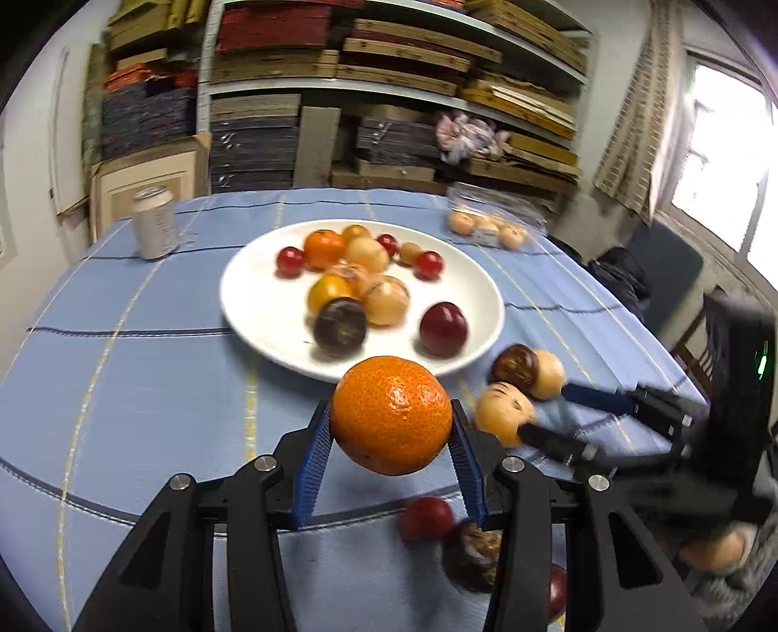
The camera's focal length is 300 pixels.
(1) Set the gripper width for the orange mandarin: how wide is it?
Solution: Approximately 1.8 inches.
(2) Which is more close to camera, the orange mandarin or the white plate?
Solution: The orange mandarin is nearer the lens.
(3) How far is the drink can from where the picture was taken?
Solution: About 10.7 inches from the camera.
